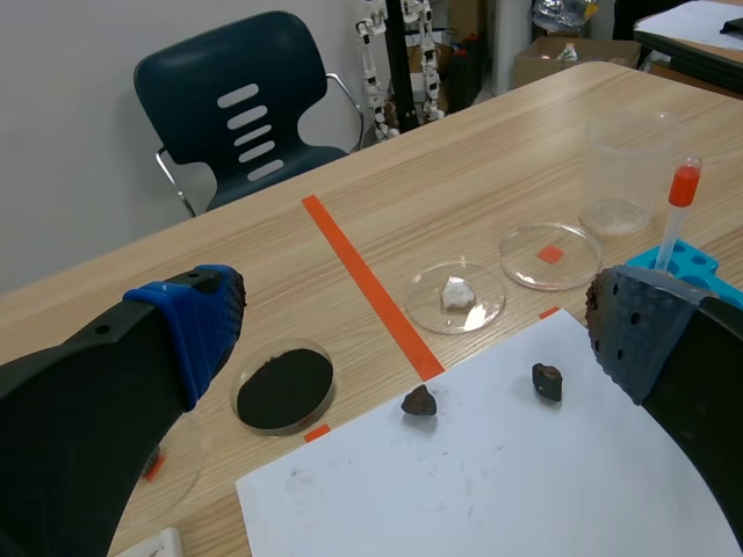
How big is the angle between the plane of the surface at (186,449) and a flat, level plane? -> About 1 deg
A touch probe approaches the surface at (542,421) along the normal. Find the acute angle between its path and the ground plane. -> About 89 deg
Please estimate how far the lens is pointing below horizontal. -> About 42 deg
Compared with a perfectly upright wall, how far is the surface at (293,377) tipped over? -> About 90 deg
